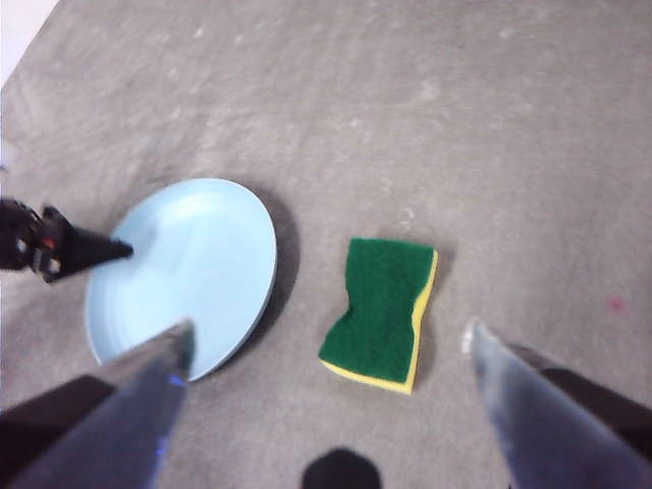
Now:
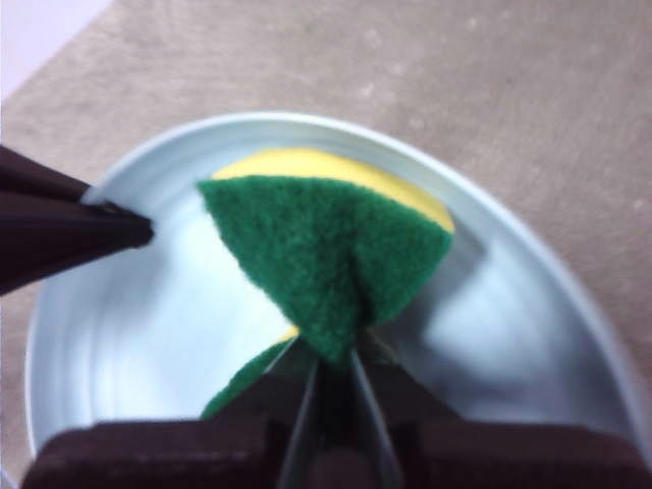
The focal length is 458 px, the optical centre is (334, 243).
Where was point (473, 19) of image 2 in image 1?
[239, 36]
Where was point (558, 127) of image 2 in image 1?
[301, 91]
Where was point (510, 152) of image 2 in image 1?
[274, 119]
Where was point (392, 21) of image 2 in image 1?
[186, 58]
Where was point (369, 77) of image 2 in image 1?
[175, 103]
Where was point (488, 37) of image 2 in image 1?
[250, 45]
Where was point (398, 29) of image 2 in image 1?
[190, 61]
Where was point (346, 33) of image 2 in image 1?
[156, 77]
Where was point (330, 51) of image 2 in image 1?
[146, 95]
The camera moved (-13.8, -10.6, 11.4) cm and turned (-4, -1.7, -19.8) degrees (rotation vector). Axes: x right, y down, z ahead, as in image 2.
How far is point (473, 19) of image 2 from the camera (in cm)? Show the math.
Same point in image 1: (239, 36)
Lens distortion: small
Corrected for the turn = (239, 36) rotated by (4, 1.7, 19.8) degrees = (333, -21)
Disparity in x = 333 − 473 = -140 px
Pixels from centre = 333 − 334 = -1 px
Depth = (focal length × move right − pixels from centre × move ahead) ÷ disparity = (458 × (-13.8) − (-1) × 11.4) ÷ (-140) = (-6320.4 − (-11.4)) ÷ (-140) = -6309 ÷ (-140) = 45.1 cm
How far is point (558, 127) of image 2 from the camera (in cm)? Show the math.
Same point in image 1: (301, 91)
Lens distortion: small
Corrected for the turn = (301, 91) rotated by (4, 1.7, 19.8) degrees = (374, 55)
Disparity in x = 374 − 558 = -184 px
Pixels from centre = 374 − 334 = 40 px
Depth = (focal length × move right − pixels from centre × move ahead) ÷ disparity = (458 × (-13.8) − 40 × 11.4) ÷ (-184) = (-6320.4 − 456) ÷ (-184) = -6776.4 ÷ (-184) = 36.8 cm
